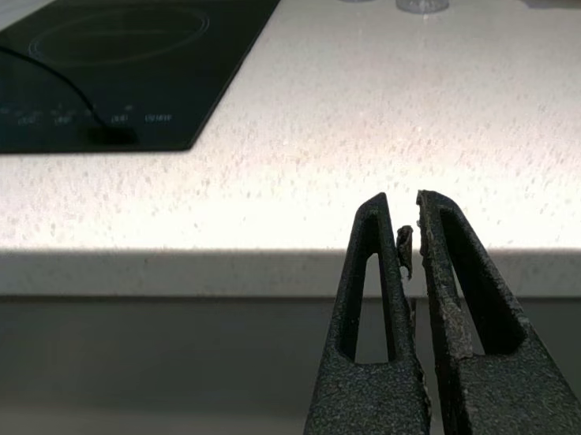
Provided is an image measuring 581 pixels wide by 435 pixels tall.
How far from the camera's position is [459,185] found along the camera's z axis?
0.30 metres

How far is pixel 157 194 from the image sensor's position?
342 millimetres

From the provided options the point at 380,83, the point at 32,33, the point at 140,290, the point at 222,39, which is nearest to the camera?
the point at 140,290

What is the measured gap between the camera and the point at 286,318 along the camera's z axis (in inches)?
12.71

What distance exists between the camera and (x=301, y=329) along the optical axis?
32.8 cm

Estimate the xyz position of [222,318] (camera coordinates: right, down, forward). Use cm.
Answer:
(-4.2, 6.4, 33.0)

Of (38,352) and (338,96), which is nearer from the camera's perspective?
(38,352)

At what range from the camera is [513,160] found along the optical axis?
1.049 ft

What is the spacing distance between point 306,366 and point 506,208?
172 mm

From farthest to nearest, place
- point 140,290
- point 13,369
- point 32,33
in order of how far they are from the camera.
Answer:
point 32,33, point 13,369, point 140,290

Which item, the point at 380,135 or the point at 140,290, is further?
the point at 380,135

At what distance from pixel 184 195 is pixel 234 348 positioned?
106 millimetres

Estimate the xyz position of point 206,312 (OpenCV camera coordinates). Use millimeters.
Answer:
(-51, 60, 329)

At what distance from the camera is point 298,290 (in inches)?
11.63

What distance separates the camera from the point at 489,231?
267 mm

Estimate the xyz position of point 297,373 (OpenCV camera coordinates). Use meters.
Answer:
(0.006, 0.108, 0.355)

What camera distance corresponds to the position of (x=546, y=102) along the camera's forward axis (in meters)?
0.38

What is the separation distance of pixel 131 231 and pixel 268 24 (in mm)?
368

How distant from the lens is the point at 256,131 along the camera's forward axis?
392 mm

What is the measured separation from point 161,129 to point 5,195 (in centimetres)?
10.9

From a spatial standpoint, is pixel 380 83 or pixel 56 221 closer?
pixel 56 221

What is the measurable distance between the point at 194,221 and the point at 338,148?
112mm

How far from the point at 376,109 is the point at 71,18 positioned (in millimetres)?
447
